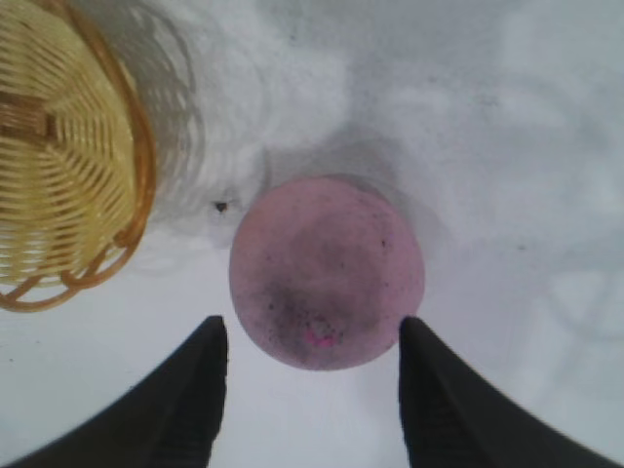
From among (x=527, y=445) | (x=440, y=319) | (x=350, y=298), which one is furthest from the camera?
(x=440, y=319)

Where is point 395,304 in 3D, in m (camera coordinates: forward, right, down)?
(0.147, 0.024, 0.024)

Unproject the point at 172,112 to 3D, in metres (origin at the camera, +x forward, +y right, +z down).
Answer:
(0.170, -0.049, -0.038)

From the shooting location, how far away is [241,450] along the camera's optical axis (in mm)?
222

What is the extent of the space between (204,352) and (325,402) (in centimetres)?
11.8

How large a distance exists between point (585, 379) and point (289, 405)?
0.11 meters

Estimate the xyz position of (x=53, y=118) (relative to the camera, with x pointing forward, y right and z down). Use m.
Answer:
(0.168, -0.087, -0.035)

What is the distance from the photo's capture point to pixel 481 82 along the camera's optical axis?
15.2cm

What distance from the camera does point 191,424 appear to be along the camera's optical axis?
9.1cm

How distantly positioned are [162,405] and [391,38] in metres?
0.12

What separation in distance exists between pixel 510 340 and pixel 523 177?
61mm

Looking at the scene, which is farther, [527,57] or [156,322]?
[156,322]

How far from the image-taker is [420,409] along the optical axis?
10.3 cm

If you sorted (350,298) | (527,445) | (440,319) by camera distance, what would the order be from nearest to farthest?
(527,445), (350,298), (440,319)

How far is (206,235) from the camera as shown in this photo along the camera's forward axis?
185mm

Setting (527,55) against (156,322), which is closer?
(527,55)

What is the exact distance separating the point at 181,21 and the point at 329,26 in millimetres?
47

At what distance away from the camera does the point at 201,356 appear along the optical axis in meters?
0.10

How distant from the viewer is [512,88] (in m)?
0.15

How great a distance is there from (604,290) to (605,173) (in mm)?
41

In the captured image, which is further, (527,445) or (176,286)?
(176,286)

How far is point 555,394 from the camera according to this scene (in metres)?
0.19

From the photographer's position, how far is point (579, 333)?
0.18 m
